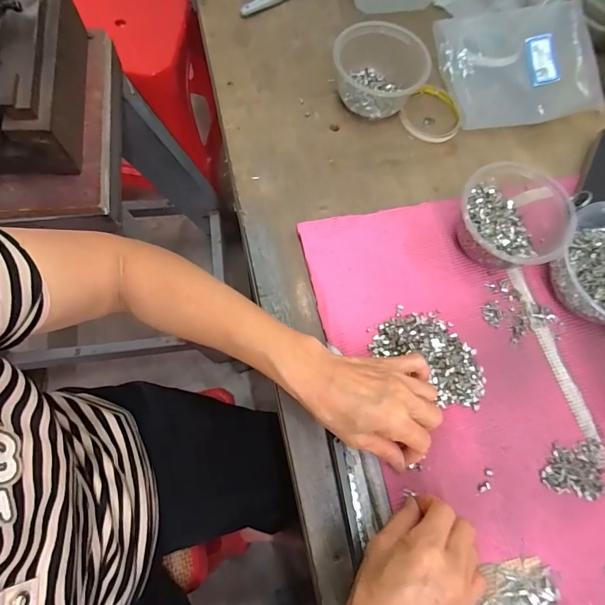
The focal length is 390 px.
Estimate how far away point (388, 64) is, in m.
0.455
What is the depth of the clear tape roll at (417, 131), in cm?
51.3
